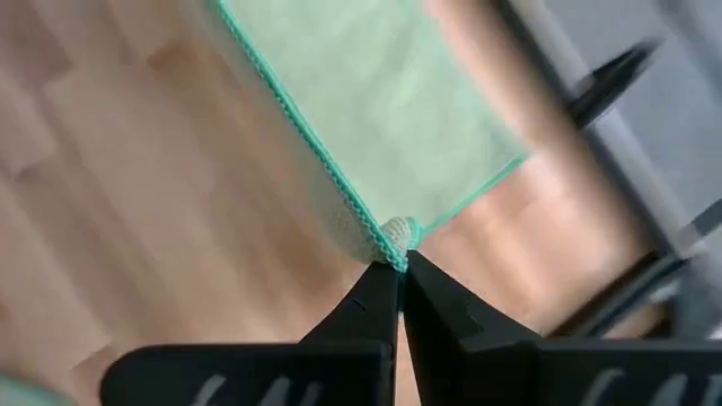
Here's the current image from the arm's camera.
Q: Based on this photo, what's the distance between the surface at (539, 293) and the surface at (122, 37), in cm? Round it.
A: 41 cm
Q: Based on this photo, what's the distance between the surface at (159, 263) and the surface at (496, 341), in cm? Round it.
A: 29 cm
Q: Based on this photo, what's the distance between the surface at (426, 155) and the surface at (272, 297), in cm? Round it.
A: 17 cm
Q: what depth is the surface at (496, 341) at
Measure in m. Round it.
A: 0.06 m
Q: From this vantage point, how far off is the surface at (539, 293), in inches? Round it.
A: 12 in
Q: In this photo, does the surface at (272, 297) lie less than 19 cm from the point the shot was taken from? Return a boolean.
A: false
